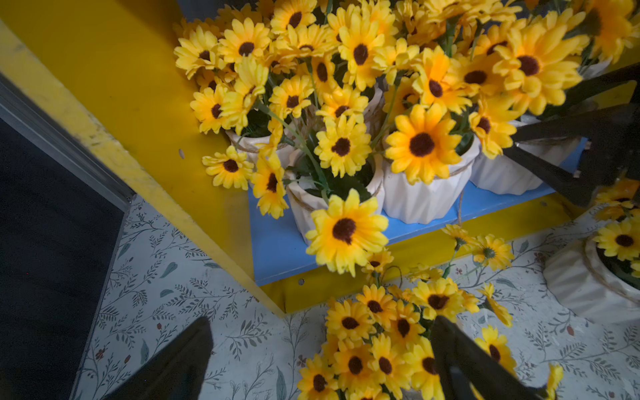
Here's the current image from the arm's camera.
> I'm trying to tell which is farther from the camera, the point at (388, 194) or the point at (152, 372). Answer in a sentence.
Between the point at (152, 372) and the point at (388, 194), the one that lies farther from the camera is the point at (388, 194).
> Which one is farther, camera-wise: the point at (499, 314) or the point at (326, 166)? Answer in a sentence.
For the point at (499, 314) versus the point at (326, 166), the deeper object is the point at (499, 314).
> From the camera's point of view, which is nearer: the point at (118, 378) or the point at (199, 224)? Answer in a sentence.
The nearer to the camera, of the point at (118, 378) and the point at (199, 224), is the point at (199, 224).
> Guess how far the point at (241, 230) is from the lens. In millimeters, please. Answer in a sentence.
The camera sees the point at (241, 230) at a depth of 225 millimetres.
